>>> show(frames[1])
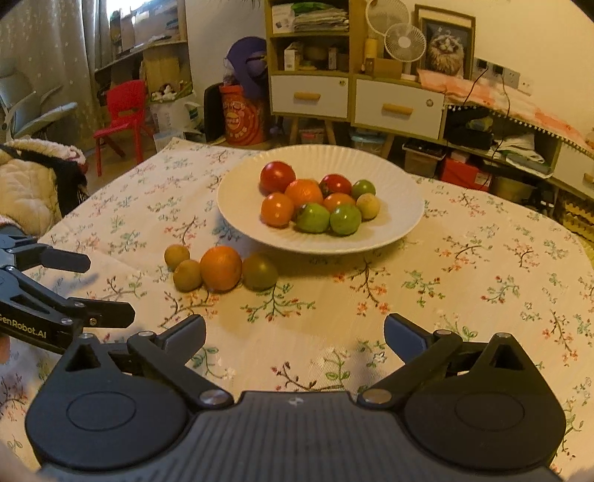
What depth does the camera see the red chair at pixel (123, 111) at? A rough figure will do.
The red chair at pixel (123, 111) sits about 50 inches away.
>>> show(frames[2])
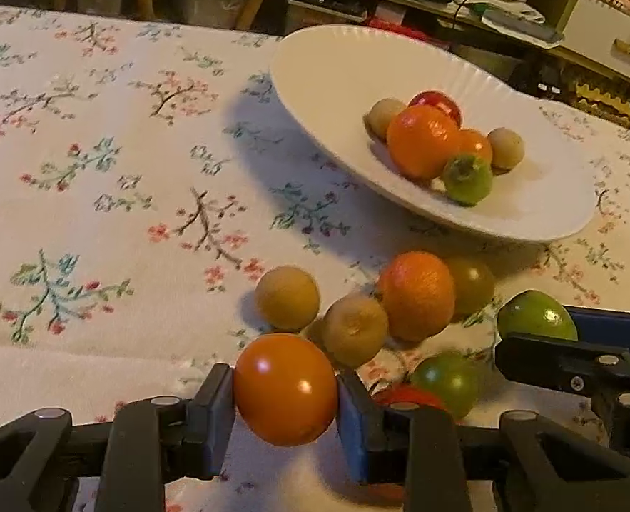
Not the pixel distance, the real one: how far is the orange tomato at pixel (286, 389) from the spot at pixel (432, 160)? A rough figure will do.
Just about 7 inches.
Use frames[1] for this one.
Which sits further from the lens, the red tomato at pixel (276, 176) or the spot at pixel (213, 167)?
I think the spot at pixel (213, 167).
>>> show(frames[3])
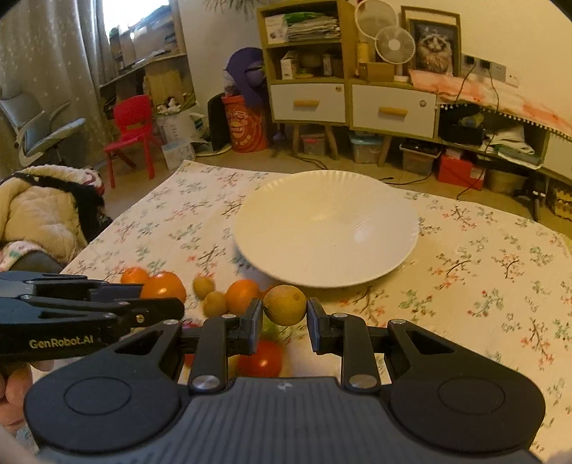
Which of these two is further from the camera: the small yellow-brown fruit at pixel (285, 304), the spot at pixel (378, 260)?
That's the spot at pixel (378, 260).
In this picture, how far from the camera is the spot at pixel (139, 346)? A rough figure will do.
The depth is 3 inches.
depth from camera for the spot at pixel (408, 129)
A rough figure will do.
37 inches.
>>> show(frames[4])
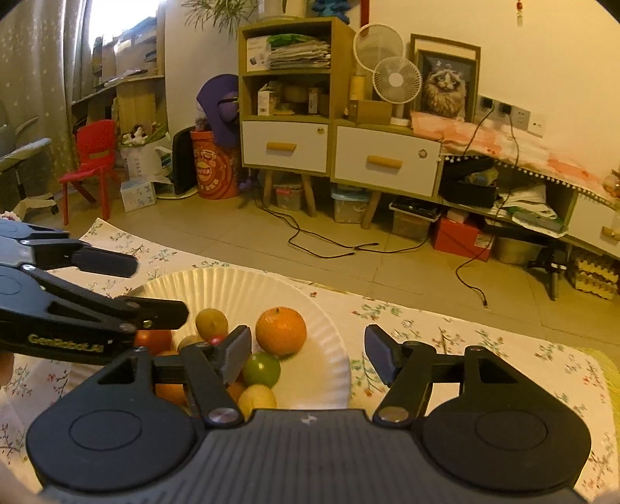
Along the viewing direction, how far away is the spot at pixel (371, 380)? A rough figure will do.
It's about 8 inches away.
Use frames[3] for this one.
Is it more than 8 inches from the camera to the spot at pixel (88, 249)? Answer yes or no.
yes
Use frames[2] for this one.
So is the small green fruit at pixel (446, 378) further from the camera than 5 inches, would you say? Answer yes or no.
yes
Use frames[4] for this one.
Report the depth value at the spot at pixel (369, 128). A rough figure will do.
Maybe 34 inches.
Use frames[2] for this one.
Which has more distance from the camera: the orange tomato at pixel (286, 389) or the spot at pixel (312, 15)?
Looks like the spot at pixel (312, 15).
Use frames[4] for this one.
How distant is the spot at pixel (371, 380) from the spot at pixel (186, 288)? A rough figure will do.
Somewhere around 7 inches.
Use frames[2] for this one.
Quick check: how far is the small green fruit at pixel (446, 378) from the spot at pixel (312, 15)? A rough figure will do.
Around 44 inches, point to point.
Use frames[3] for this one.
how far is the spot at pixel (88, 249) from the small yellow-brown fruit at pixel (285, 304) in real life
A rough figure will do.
The distance is about 17 inches.
